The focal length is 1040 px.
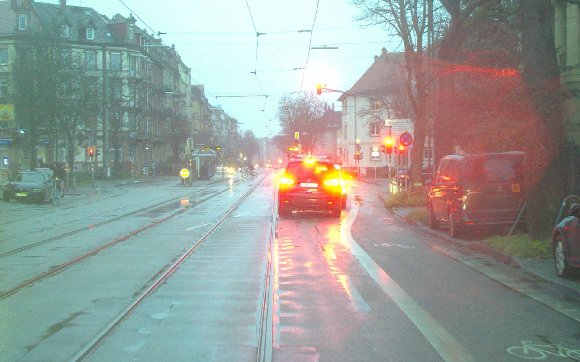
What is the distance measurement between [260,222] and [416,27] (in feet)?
41.5

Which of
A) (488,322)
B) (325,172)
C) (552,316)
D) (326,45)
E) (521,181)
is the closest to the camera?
(488,322)

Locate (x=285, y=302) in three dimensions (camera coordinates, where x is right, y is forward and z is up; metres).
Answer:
(-0.03, 11.50, -1.39)

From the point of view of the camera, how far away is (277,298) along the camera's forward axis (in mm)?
11905

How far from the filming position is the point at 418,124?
48.0m

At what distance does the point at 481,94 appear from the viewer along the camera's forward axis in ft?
145

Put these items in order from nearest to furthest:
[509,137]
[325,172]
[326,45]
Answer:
[325,172] < [509,137] < [326,45]

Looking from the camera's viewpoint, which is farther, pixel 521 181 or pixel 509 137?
pixel 509 137

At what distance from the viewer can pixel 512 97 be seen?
43345mm

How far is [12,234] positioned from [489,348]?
1357cm

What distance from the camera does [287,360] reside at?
8.13 meters

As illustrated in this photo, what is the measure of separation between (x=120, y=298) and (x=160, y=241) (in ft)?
27.6

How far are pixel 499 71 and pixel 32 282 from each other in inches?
1419

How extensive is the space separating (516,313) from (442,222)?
15.0 meters

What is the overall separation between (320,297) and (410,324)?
2.10 meters

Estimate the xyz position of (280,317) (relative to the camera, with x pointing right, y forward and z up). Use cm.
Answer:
(-8, 1052, -141)

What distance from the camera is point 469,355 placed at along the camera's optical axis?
27.7 ft

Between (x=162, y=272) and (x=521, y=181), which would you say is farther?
(x=521, y=181)

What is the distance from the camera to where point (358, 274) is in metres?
14.4

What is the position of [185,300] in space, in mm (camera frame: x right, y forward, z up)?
(-1162, 11723, -1382)

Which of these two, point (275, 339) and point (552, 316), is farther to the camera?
point (552, 316)

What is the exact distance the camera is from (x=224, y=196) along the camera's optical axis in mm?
72515

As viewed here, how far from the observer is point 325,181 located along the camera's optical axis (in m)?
30.0
